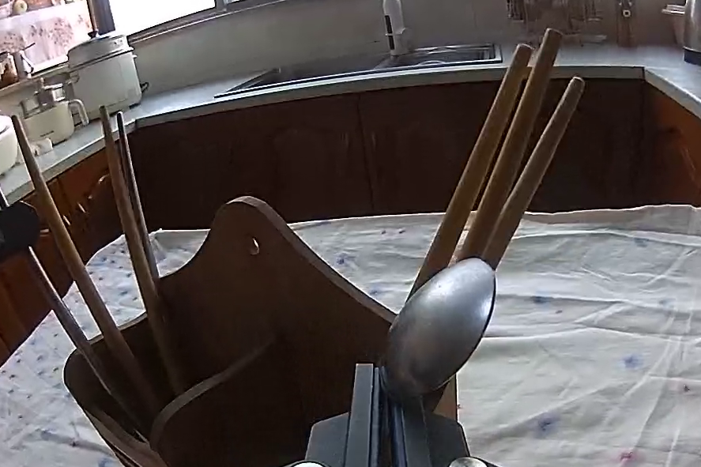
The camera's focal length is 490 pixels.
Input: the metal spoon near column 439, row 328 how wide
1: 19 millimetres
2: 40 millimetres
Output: 1
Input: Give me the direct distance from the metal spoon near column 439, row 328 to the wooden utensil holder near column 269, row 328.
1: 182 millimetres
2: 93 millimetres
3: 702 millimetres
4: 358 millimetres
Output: 2
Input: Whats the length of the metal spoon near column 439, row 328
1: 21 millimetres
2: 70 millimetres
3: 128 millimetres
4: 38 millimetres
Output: 4
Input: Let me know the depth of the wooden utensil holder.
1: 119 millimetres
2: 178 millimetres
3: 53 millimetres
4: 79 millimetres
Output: 2
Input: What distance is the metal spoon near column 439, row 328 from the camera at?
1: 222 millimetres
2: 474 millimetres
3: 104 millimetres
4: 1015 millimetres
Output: 3
